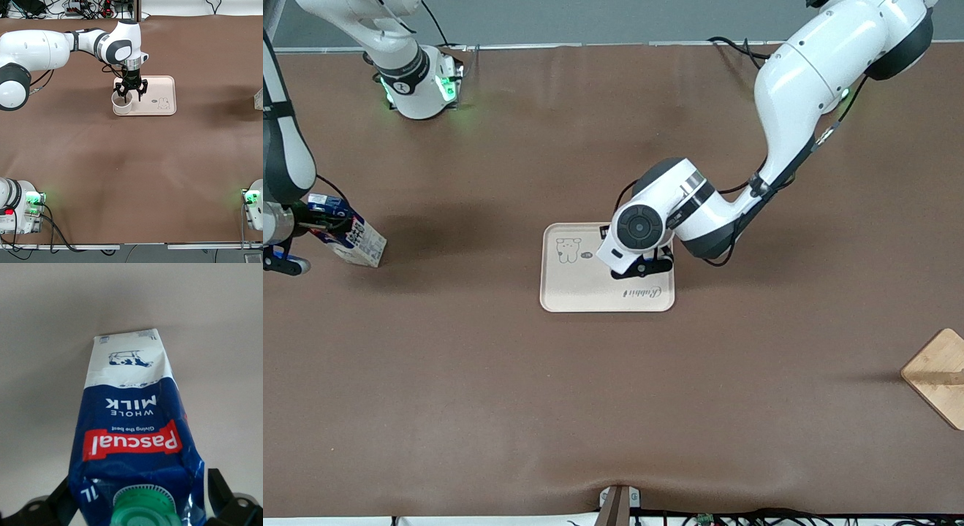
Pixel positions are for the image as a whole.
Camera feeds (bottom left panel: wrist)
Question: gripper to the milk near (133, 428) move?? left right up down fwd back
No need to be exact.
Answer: The milk near (133, 428) is 1 cm left, 4 cm up and 3 cm back.

